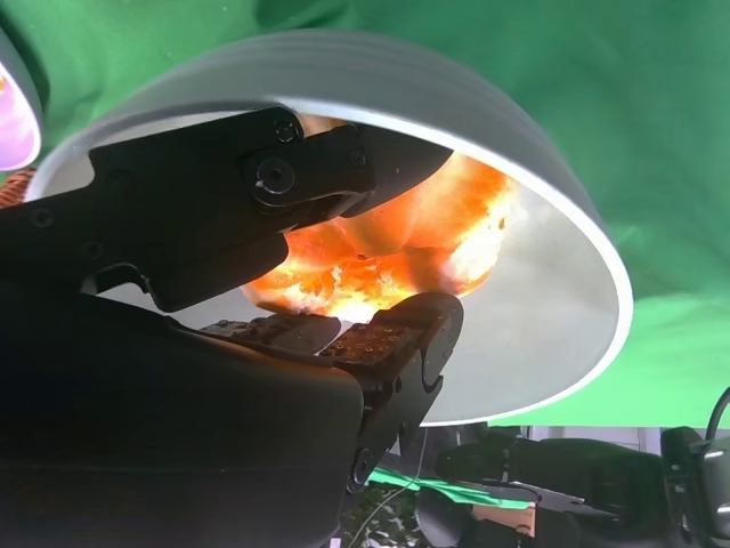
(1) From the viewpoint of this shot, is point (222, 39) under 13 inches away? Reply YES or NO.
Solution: YES
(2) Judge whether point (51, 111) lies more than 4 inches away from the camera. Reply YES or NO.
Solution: YES
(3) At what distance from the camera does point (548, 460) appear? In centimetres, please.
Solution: Close to 26.9 centimetres.
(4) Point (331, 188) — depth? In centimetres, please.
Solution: Maybe 8.3 centimetres.
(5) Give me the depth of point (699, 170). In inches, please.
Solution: It's about 7.2 inches away.
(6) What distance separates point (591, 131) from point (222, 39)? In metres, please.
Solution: Somewhere around 0.152 metres.
